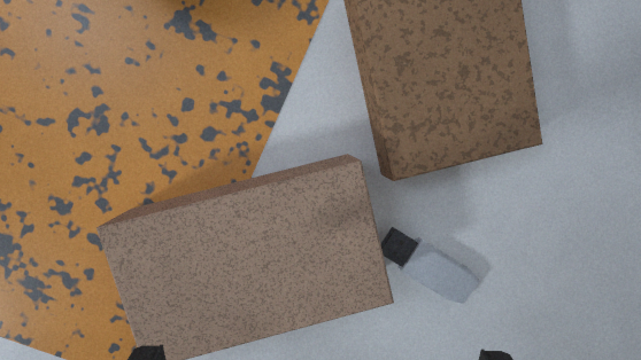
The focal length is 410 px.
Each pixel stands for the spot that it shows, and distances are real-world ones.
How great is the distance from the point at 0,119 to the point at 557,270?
23.6 cm

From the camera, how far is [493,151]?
0.495 feet

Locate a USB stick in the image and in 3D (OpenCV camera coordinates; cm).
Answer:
[430, 266], at (4.5, 3.6, 17.0)

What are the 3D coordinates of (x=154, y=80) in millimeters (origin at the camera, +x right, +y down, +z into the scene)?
(-63, -38, 158)

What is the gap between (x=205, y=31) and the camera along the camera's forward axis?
15.7cm

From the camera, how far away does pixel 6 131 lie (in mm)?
156

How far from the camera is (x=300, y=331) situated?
0.18 metres

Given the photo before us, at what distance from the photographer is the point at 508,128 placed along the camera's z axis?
0.493ft

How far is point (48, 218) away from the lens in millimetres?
161

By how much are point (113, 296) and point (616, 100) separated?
22.5 cm

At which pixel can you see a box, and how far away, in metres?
[248,259], 0.137 metres

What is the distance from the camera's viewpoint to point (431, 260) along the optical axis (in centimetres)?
16.9

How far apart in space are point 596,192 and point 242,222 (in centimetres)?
15.3

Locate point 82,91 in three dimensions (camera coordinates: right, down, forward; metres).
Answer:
(-0.090, -0.034, 0.156)

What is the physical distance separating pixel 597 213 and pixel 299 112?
0.14m

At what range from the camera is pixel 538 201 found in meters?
0.18
